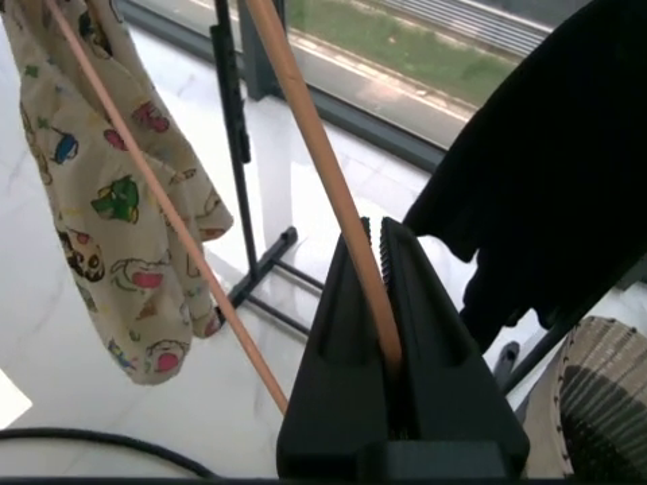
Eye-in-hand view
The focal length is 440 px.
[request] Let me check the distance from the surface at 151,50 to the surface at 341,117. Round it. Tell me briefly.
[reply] ~1.1 meters
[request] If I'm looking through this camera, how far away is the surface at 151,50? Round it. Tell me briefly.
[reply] Roughly 2.1 meters.
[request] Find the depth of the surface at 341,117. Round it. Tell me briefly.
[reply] Approximately 1.7 meters.
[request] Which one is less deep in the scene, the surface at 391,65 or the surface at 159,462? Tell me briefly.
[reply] The surface at 159,462 is closer.
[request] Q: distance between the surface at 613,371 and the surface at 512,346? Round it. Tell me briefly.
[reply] ~0.4 meters
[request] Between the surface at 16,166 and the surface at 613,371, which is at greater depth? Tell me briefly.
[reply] The surface at 16,166, I'd say.
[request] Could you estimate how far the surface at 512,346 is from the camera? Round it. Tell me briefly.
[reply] The depth is 1.2 meters.
